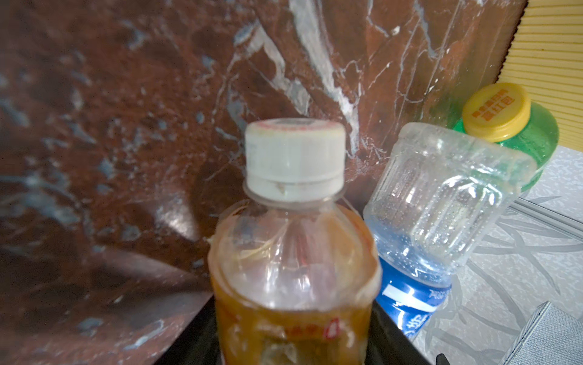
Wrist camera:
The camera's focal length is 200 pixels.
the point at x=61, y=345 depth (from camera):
70 mm
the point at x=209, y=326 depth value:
72 mm
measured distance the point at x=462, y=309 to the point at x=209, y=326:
847 mm
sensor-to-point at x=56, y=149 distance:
49 mm
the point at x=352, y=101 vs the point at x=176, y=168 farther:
The point at x=352, y=101
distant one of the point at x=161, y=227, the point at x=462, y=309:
The point at x=462, y=309
